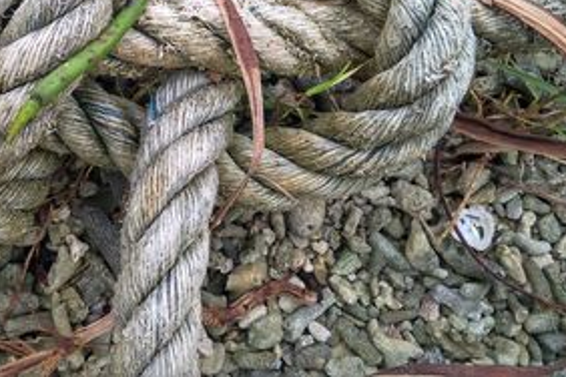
From the image, the width of the weathered rope at pixel (169, 229) is estimated at 0.038 meters.
The distance between the lens and the weathered rope at pixel (169, 229) is 0.728 meters.
